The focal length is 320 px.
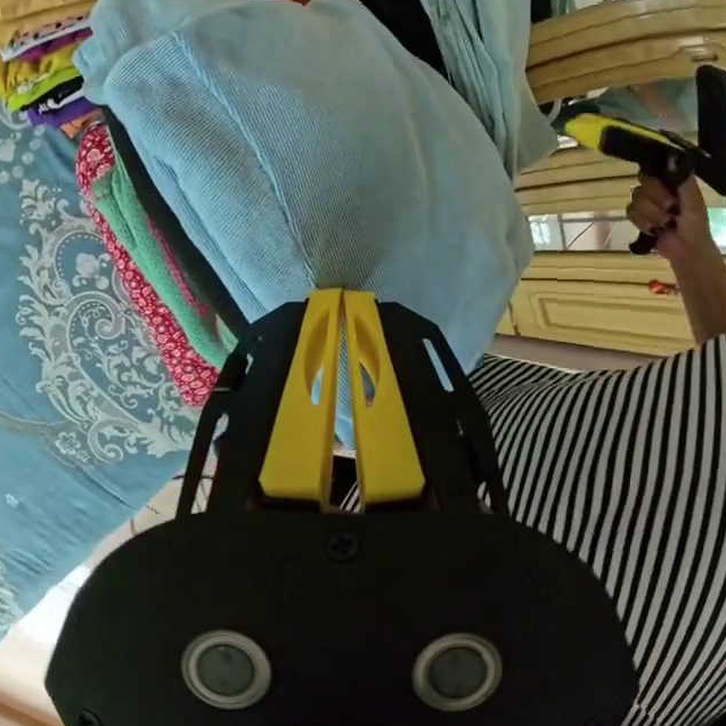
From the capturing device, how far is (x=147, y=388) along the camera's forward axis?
66.1 cm

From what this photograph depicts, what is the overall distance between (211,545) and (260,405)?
38mm

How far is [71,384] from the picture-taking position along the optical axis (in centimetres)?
54.1

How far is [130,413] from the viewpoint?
645mm

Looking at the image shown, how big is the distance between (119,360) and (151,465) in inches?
11.41

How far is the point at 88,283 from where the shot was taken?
1.692ft

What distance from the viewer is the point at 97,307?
54.3 cm

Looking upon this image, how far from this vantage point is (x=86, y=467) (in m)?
0.595

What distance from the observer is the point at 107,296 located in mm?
552

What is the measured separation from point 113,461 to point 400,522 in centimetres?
88.5

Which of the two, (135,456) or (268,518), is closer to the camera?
(268,518)

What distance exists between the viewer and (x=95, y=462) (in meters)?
0.609

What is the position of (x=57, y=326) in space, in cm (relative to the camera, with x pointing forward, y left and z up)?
(49.4, 66.8, 4.3)

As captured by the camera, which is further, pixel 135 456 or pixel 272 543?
pixel 135 456

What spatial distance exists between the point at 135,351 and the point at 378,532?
2.543 ft

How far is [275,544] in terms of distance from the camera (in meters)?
0.053

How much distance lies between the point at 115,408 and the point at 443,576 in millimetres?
830

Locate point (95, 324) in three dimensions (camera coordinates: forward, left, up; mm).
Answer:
(548, 593, 58)

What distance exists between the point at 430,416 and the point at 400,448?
0.012 m

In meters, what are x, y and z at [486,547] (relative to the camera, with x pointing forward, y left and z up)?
(0.054, -0.023, -0.036)
